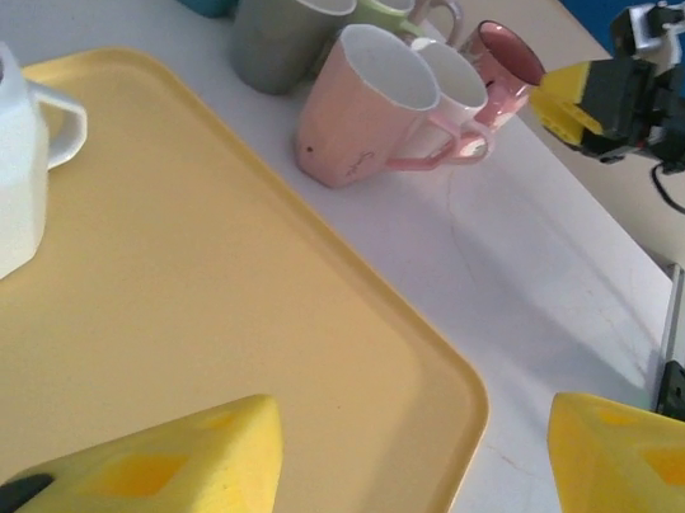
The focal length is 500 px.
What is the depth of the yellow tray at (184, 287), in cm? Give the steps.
Real size ≈ 25.0 cm
Edge pixels: (18, 271), (423, 320)
Size in pixels = √((423 - 18)² + (320 - 271)²) = 408 px
Depth = focal length · real size / size in pixels = 500 · 25.0 / 408 = 30.6 cm
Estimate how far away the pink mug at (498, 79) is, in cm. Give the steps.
Real size ≈ 8.1 cm
Edge pixels: (463, 44), (523, 104)
Size in pixels = √((523 - 463)² + (104 - 44)²) = 85 px
Depth = focal length · real size / size in pixels = 500 · 8.1 / 85 = 47.6 cm
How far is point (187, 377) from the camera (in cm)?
27.4
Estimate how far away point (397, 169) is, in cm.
41.8
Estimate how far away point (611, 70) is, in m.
0.386
